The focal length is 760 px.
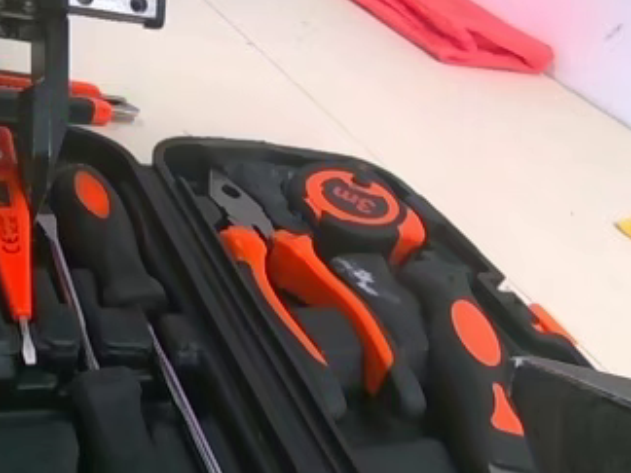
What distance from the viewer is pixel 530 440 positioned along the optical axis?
0.098 metres

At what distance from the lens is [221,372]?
23.5cm

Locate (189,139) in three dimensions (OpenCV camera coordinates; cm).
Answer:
(-5.8, -4.4, 35.3)

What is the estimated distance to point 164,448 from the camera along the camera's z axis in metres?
0.211

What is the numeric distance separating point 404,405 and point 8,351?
13.1cm

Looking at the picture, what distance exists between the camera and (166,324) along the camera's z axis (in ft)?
0.807

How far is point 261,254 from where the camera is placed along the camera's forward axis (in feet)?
0.979

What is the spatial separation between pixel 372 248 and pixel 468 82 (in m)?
0.426

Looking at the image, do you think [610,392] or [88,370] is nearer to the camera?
[610,392]

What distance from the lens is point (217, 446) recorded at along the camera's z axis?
219 mm

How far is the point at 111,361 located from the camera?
0.227 m

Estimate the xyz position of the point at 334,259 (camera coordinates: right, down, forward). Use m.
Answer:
(0.007, 0.010, 0.320)

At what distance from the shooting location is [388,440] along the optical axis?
25.2 centimetres

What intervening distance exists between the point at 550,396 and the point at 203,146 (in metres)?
0.279

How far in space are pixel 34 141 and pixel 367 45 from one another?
498 mm

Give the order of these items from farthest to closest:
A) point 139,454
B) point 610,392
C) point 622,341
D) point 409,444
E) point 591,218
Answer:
point 591,218
point 622,341
point 409,444
point 139,454
point 610,392

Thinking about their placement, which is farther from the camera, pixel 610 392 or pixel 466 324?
pixel 466 324

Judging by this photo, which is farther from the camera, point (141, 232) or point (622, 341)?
point (622, 341)

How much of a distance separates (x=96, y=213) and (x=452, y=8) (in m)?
0.678

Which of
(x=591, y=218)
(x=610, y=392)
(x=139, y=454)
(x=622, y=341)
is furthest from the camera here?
(x=591, y=218)

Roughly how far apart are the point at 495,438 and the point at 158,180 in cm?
16.1

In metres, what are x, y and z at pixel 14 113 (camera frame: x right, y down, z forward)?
(-0.127, -0.052, 0.315)

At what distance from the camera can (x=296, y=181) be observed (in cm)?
35.9
